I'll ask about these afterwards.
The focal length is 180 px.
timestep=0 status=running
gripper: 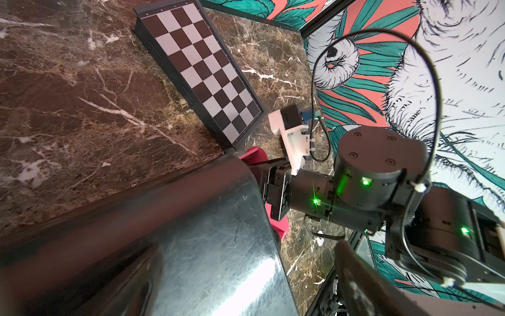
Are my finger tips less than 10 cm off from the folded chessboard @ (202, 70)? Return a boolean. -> False
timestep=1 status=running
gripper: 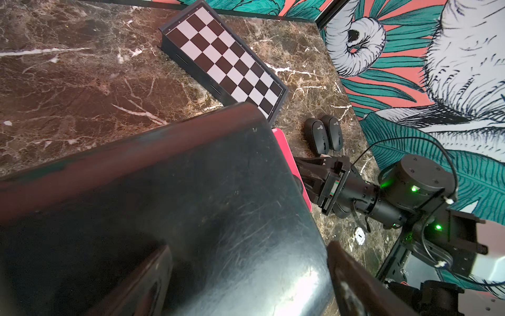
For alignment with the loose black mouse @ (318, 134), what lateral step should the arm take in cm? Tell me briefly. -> 16.9 cm to the right, more or less.
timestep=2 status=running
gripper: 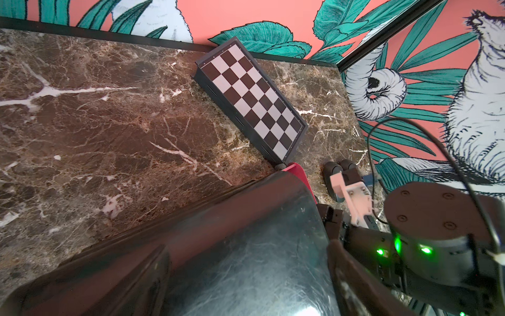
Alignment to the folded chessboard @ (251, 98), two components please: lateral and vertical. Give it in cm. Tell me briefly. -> Shift 0.7 cm to the right and 2.0 cm up.
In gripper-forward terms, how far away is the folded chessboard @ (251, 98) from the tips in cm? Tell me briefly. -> 29.6 cm ahead.
